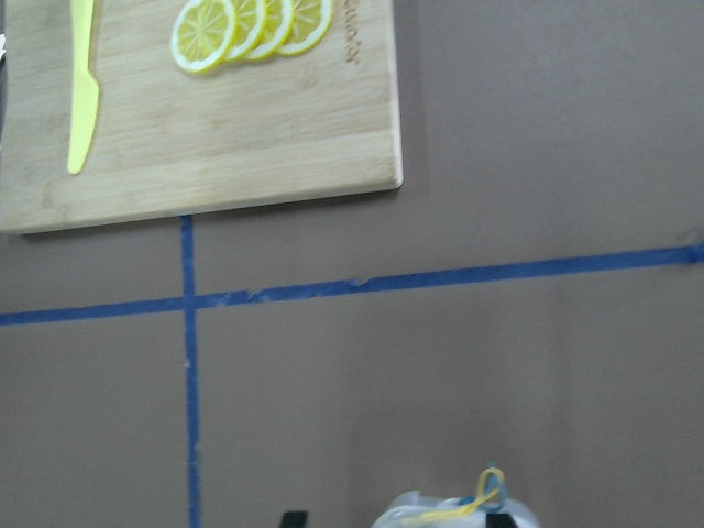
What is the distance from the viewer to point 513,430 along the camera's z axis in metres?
0.318

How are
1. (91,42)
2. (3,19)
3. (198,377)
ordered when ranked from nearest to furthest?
(198,377)
(91,42)
(3,19)

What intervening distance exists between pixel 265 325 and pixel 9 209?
0.238 meters

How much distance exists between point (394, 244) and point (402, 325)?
0.179ft

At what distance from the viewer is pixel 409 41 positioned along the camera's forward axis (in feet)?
1.173

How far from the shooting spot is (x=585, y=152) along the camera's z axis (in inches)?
12.68

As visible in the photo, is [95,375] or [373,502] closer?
[373,502]

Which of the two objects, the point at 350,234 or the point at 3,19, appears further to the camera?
the point at 3,19

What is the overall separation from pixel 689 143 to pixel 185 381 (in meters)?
0.371

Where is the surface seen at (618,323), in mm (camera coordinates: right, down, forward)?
(161, 37, 309)

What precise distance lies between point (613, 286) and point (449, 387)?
4.68 inches

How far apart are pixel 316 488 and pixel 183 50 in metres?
0.331

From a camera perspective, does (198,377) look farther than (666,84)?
Yes

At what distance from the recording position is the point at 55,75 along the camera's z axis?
1.356 feet

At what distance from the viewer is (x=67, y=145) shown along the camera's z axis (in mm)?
403

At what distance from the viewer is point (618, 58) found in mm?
322

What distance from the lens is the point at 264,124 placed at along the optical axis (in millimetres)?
362

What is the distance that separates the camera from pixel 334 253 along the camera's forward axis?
357 millimetres

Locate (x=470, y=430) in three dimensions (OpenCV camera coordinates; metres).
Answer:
(0.074, 0.107, 0.324)

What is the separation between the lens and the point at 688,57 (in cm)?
31.2

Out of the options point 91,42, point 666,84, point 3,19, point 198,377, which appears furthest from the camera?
point 3,19

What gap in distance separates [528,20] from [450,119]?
3.23 inches

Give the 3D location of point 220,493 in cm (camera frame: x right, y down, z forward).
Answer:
(-9.4, 16.4, 36.1)
